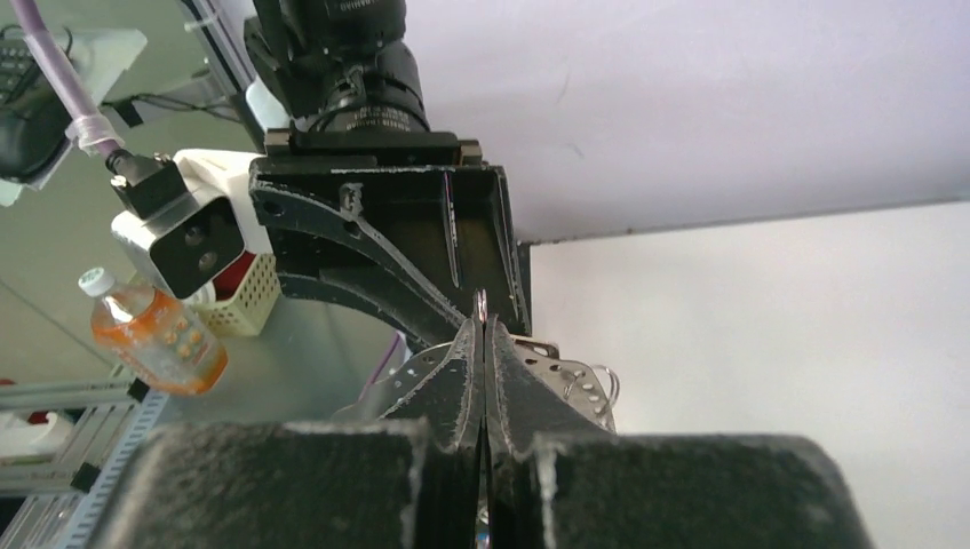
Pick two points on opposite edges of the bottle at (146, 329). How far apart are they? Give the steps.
Real size: about 19.8 cm
Edge pixels: (81, 276), (213, 384)
Apparent size = sqrt((213 - 81)^2 + (384 - 276)^2) = 171 px
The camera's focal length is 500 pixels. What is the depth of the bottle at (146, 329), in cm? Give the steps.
Depth = focal length * real size / apparent size = 500 * 19.8 / 171 = 57.9 cm
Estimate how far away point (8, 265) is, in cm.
111.9
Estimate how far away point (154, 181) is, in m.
0.199
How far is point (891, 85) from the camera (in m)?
0.619
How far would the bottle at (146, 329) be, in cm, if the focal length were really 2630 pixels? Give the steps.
Depth = focal length * real size / apparent size = 2630 * 19.8 / 171 = 304.5 cm
